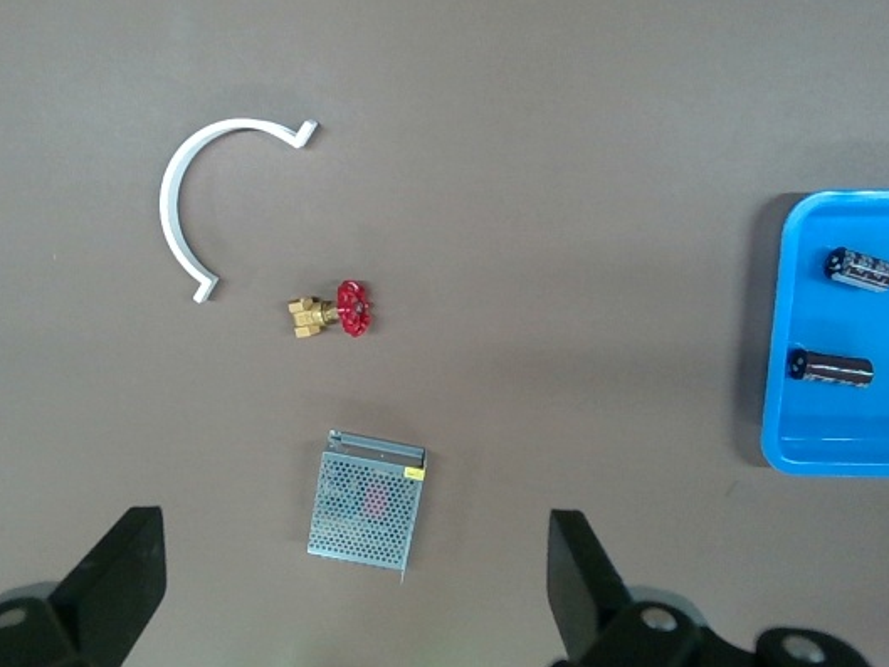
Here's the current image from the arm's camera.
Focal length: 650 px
Measured point to point, the electrolytic capacitor at 815,367 and the red valve at 352,304 are 16.7 inches apart.
The perforated metal box at 370,477 is roughly 3.8 inches across.
Straight-line distance, the perforated metal box at 370,477 to the blue tray at 822,427: 17.3 inches.
Seen from the camera, the blue tray at 822,427 lies at a depth of 24.6 inches.
